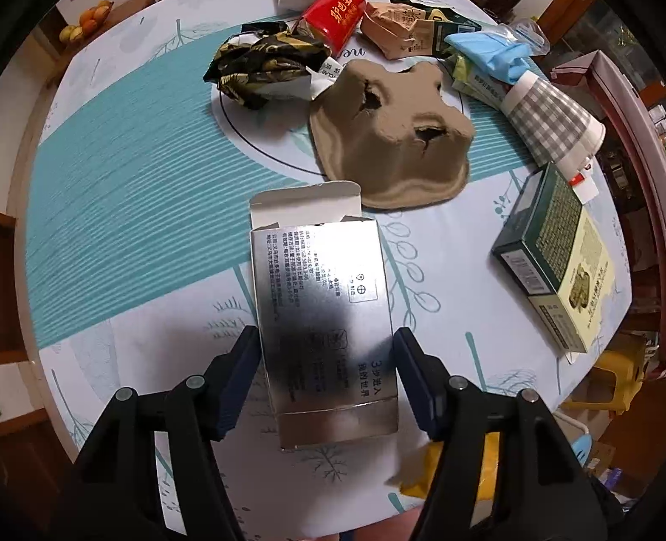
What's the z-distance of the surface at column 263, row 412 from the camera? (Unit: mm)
Roughly 126 millimeters.
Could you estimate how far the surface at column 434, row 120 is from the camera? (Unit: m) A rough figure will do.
The camera is 0.10 meters from the surface at column 434, row 120.
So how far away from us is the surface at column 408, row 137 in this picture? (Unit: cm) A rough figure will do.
The depth is 10 centimeters.
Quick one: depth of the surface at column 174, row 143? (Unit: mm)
138 millimeters.
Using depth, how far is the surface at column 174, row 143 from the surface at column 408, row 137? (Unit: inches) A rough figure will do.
~6 inches
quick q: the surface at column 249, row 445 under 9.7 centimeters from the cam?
no
